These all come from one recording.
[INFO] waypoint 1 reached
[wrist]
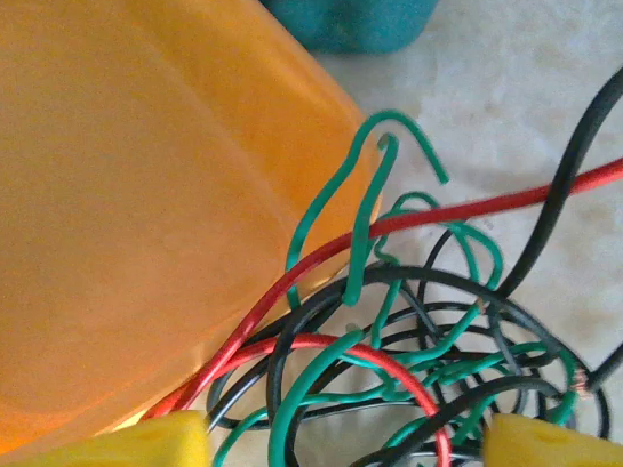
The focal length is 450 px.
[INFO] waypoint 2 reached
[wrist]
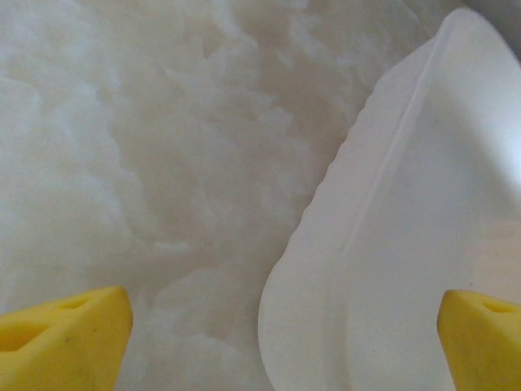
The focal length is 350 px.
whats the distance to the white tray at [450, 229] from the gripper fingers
191 millimetres.
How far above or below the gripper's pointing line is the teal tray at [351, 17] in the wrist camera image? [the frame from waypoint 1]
Up by 89 millimetres.
